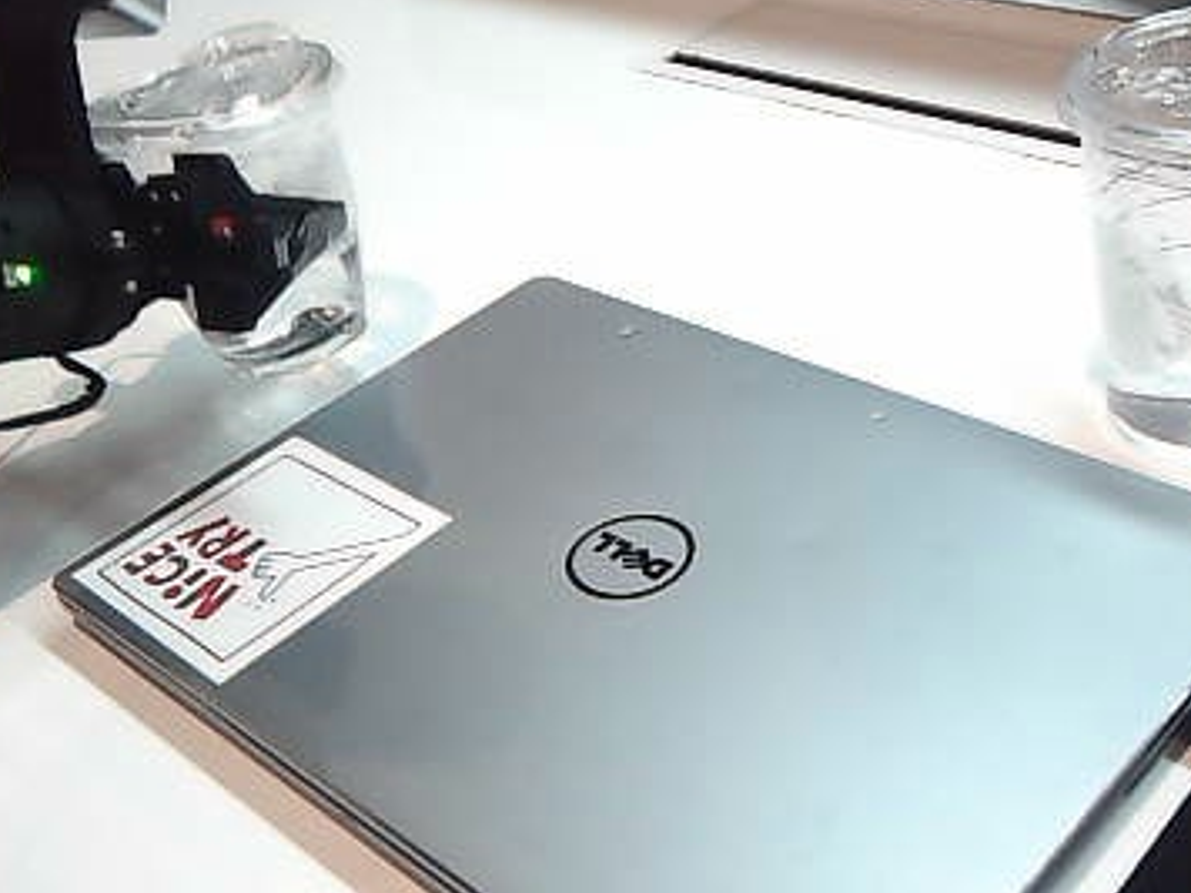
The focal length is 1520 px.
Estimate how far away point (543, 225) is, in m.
0.707
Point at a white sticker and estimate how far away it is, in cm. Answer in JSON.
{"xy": [252, 566], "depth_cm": 49.0}
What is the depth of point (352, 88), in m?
0.889
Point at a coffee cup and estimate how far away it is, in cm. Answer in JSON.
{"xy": [292, 142], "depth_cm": 54.2}
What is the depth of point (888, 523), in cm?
46.1
